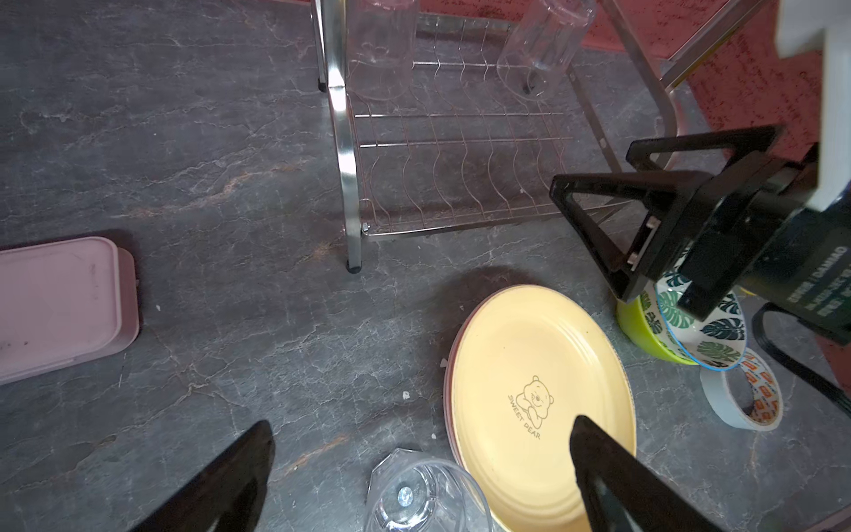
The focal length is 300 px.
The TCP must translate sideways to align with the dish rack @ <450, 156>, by 43 mm right.
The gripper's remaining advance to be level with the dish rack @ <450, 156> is 354 mm.
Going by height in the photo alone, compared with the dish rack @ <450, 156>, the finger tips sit lower.
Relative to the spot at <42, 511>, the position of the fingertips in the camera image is higher.
